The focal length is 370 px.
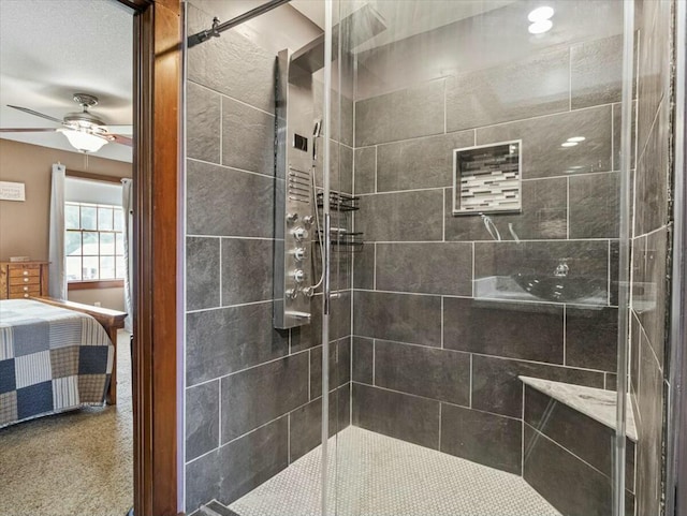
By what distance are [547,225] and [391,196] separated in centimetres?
90

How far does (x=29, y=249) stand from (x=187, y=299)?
15.4 feet

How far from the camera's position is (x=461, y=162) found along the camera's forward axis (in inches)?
84.0

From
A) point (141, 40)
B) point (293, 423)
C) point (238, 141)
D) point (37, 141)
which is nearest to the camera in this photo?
point (141, 40)

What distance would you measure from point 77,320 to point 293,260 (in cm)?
206

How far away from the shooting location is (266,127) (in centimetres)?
183

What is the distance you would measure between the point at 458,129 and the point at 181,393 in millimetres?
1949

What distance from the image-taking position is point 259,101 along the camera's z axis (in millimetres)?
1784

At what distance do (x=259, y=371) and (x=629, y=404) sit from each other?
61.8 inches

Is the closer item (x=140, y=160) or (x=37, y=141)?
(x=140, y=160)

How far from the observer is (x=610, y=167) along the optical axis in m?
1.70

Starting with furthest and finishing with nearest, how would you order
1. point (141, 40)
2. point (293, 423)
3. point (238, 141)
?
point (293, 423) > point (238, 141) > point (141, 40)

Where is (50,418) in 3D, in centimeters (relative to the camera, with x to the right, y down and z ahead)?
(-213, 117, 268)

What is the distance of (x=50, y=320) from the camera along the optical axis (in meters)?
2.71

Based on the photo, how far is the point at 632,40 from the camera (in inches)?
55.9

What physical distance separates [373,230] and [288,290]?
2.54ft

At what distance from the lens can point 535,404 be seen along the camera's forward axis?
187 cm

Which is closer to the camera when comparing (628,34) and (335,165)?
(628,34)

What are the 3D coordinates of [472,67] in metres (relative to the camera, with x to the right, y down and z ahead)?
(0.73, -1.07, 2.07)

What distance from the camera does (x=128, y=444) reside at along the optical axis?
2.32 m

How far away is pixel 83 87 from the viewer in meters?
2.96

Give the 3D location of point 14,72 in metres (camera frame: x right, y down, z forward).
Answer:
(-2.41, -1.36, 2.70)

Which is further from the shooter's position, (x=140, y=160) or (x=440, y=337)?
(x=440, y=337)
